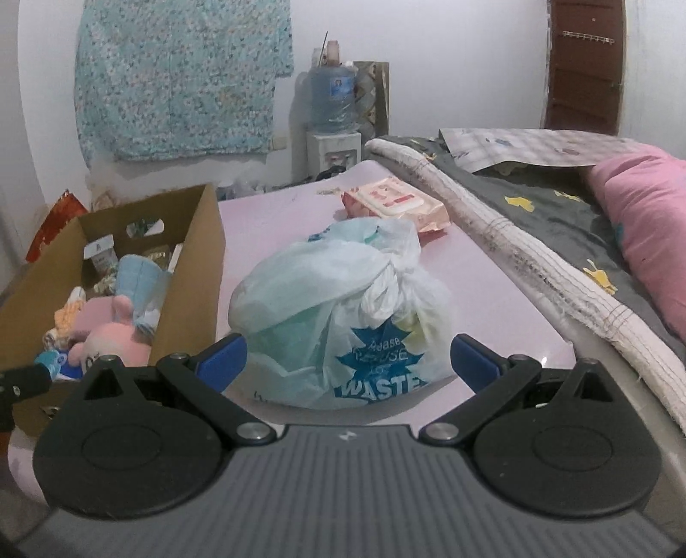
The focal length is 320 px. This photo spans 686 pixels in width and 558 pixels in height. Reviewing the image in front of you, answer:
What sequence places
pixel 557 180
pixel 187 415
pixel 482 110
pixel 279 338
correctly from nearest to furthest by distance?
pixel 187 415 → pixel 279 338 → pixel 557 180 → pixel 482 110

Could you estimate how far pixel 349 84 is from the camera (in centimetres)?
156.2

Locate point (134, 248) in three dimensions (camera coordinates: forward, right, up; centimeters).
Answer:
(46.2, -36.9, 4.8)

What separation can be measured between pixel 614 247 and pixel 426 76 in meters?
1.906

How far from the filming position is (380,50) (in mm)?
1650

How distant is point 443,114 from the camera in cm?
203.8

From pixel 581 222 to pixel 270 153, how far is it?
1710 mm

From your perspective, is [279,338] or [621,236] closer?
[279,338]

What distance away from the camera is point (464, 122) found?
212.3cm

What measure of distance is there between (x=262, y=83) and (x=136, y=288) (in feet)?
5.411

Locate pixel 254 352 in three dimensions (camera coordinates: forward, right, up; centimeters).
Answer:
(25.2, -7.9, -6.2)

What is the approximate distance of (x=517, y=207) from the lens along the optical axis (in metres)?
0.526

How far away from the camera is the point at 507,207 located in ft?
1.689

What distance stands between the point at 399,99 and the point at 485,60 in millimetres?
867

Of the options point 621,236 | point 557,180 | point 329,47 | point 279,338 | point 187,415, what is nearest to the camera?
point 187,415

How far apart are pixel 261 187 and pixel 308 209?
1392 mm

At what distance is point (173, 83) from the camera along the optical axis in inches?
52.45

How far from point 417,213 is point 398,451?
17.44 inches

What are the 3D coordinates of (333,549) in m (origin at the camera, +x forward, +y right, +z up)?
(0.034, -0.002, -0.039)

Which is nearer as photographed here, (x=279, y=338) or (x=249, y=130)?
(x=279, y=338)

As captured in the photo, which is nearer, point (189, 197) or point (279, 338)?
point (279, 338)

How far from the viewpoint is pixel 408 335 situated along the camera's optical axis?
0.244 m

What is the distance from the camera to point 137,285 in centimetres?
33.8
